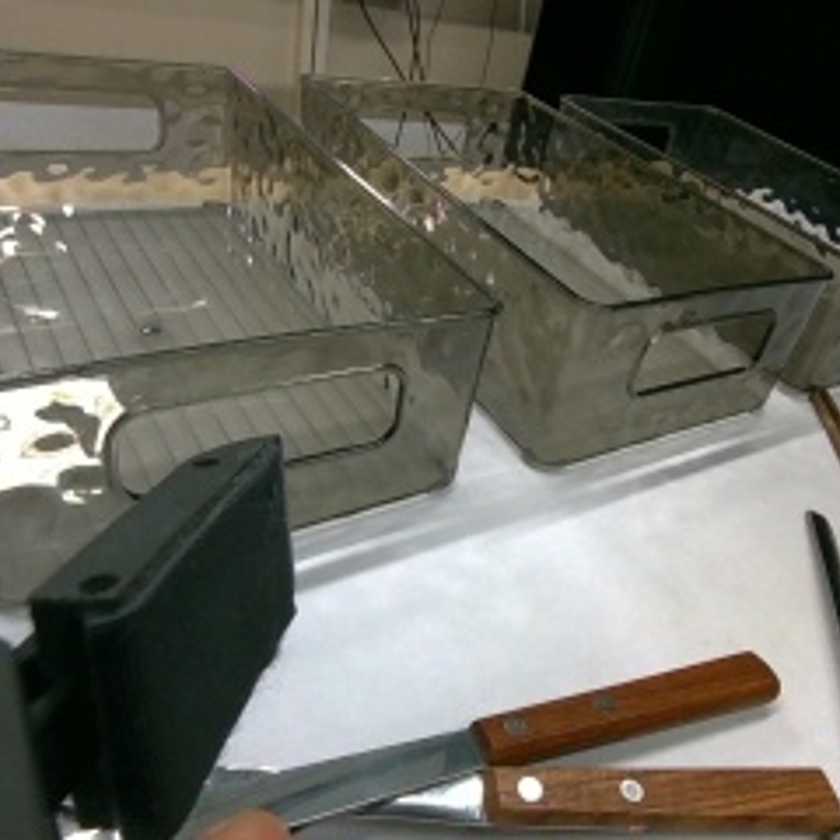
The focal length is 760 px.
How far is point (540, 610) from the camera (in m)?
0.247
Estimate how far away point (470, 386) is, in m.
0.257
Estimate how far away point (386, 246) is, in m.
0.292
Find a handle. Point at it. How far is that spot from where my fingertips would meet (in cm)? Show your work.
Where the fingertips would meet: at (589, 470), depth: about 11.4 cm
Handle: at (593, 719), depth: about 20.4 cm
Forward = object depth - fingertip depth = 20.4 - 11.4 = 9.0 cm
Right of the fingertips: about 0.9 cm
Down from the fingertips: about 7.3 cm
Total distance = sqrt(forward^2 + right^2 + down^2) = sqrt(9.0^2 + 0.9^2 + 7.3^2) = 11.6 cm
